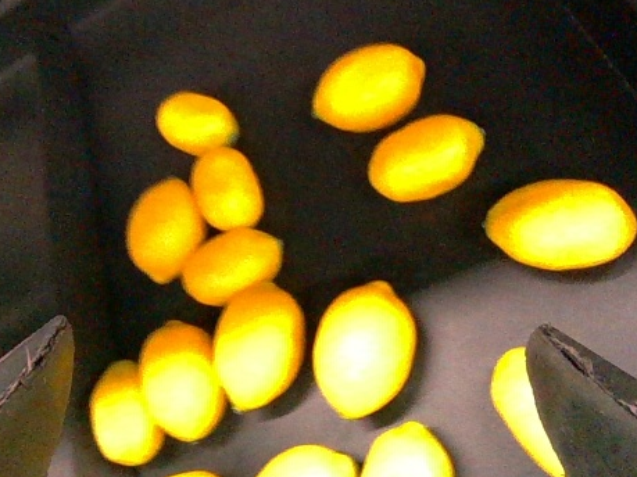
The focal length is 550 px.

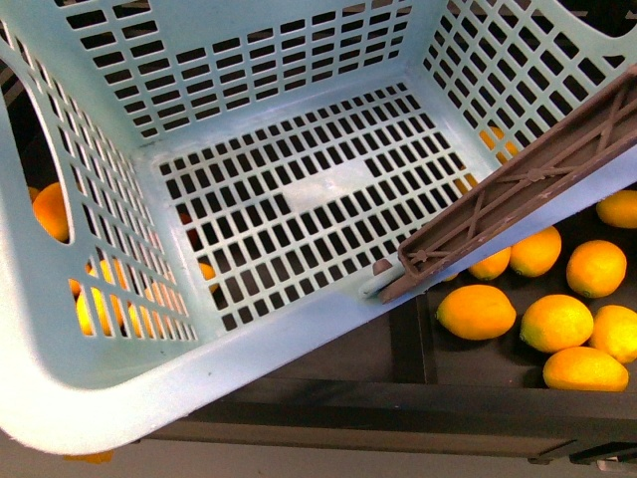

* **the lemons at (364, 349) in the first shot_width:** 8 centimetres
